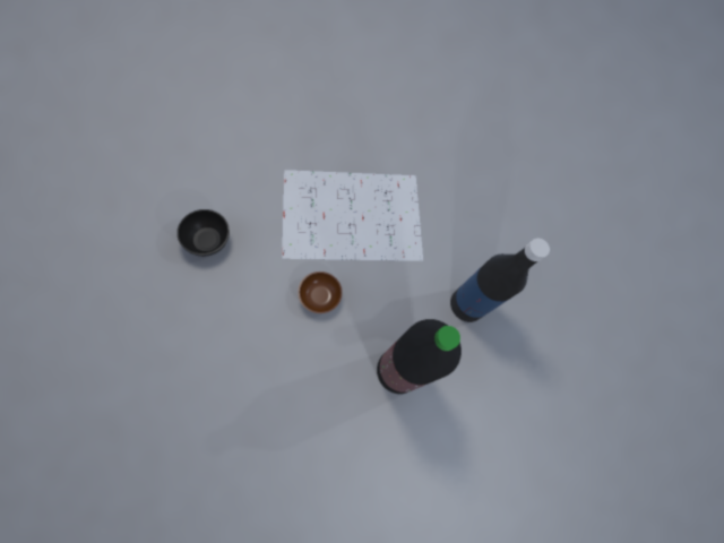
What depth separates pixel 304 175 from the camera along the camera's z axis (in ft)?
3.267

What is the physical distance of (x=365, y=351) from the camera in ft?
2.885

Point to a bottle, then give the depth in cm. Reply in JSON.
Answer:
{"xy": [420, 356], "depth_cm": 62.7}

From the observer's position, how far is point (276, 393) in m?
0.830

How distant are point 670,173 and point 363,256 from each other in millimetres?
826

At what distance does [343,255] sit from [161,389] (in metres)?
0.425

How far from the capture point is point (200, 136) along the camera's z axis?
0.995 m

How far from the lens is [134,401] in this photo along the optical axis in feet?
2.603

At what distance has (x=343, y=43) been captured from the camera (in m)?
1.144

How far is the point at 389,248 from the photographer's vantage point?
963mm

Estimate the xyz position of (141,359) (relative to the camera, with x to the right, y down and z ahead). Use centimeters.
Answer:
(-39.9, 15.9, 81.9)

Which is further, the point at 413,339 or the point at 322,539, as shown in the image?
the point at 322,539

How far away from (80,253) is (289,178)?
43.4 cm

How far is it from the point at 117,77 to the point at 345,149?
21.22 inches

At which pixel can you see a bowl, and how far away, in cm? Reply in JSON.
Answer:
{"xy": [320, 292], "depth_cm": 90.4}

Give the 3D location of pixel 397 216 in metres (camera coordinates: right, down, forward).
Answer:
(0.078, -0.120, 0.992)

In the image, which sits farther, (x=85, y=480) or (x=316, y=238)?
(x=316, y=238)

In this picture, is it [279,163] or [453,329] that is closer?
[453,329]

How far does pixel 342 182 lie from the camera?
1003 mm
